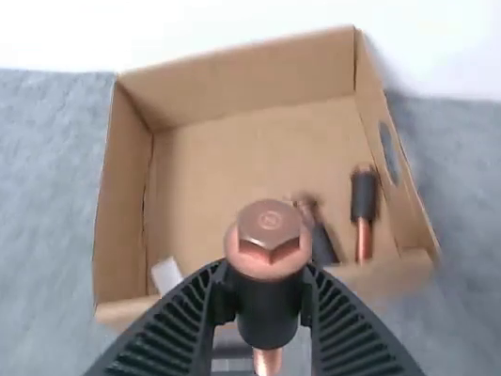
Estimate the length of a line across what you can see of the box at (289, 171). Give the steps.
True size ≈ 19.8 cm
Edges: (100, 192), (405, 159)
Apparent size = √((405 - 100)² + (192 - 159)²) = 307 px
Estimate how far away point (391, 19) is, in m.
0.317
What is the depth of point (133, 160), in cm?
32.7
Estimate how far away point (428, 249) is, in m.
0.239
